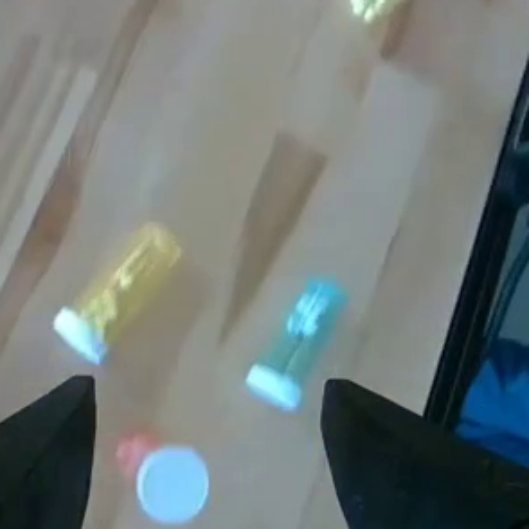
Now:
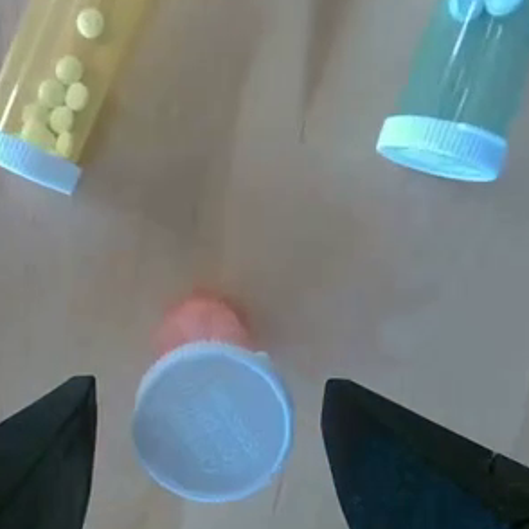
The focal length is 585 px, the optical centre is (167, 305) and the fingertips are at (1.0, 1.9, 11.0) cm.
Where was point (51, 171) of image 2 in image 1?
[98, 349]
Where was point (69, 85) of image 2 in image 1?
[107, 306]
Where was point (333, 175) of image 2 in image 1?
[223, 388]
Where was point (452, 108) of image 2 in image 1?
[283, 373]
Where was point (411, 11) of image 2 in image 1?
[271, 321]
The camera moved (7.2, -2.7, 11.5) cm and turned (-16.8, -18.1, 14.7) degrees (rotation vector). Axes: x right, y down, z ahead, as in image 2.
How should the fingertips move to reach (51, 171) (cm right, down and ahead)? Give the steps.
In image 1: (98, 349)
Lens distortion: small
Without the rotation = (98, 349) rotated by (16.8, 18.1, -14.7) degrees = (276, 167)
Parallax in x = 276 - 51 = 225 px
Pixels from centre = 276 - 167 = 109 px
Depth = (focal length * move right - pixels from centre * move ahead) / parallax = (585 * 7.2 - 109 * 11.5) / 225 = (4212 - 1253.5) / 225 = 2958.5 / 225 = 13.1 cm
Right of the camera = (x - centre x) * depth / focal length = (51 - 167) * 13.1 / 585 = -2.6 cm
Down from the camera = (y - centre y) * depth / focal length = (171 - 305) * 13.1 / 585 = -3.0 cm
Offset = (right, down, depth) - fingertips = (-2.6, -3.0, 13.1) - (1.0, 1.9, 11.0) = (-3.6, -4.9, 2.1) cm
If I closed now, would that point be between the fingertips? no
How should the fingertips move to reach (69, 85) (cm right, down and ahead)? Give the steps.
In image 1: (107, 306)
Lens distortion: small
Without the rotation = (107, 306) rotated by (16.8, 18.1, -14.7) degrees = (274, 120)
Parallax in x = 274 - 69 = 205 px
Pixels from centre = 274 - 167 = 107 px
Depth = (focal length * move right - pixels from centre * move ahead) / parallax = (585 * 7.2 - 107 * 11.5) / 205 = (4212 - 1230.5) / 205 = 2981.5 / 205 = 14.5 cm
Right of the camera = (x - centre x) * depth / focal length = (69 - 167) * 14.5 / 585 = -2.4 cm
Down from the camera = (y - centre y) * depth / focal length = (85 - 305) * 14.5 / 585 = -5.5 cm
Offset = (right, down, depth) - fingertips = (-2.4, -5.5, 14.5) - (1.0, 1.9, 11.0) = (-3.4, -7.4, 3.5) cm
If I closed now, would that point be between the fingertips? no
